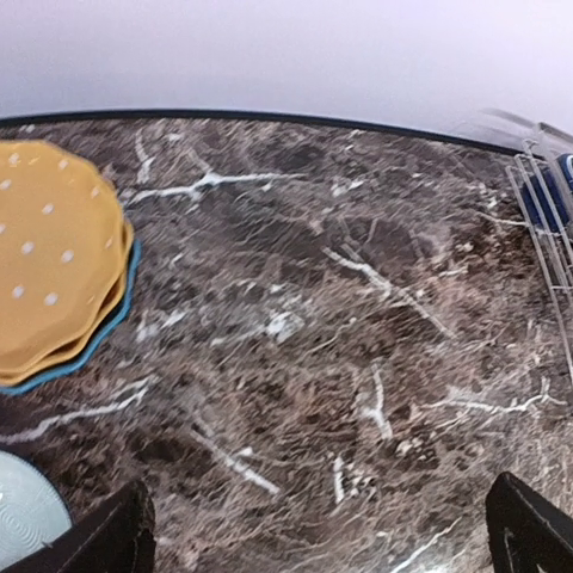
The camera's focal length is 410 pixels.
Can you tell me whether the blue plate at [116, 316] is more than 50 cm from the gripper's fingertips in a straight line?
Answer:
no
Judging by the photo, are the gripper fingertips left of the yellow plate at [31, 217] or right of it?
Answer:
right
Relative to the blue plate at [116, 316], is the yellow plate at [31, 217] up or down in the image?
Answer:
up
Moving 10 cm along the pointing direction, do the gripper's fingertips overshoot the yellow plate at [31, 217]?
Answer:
no
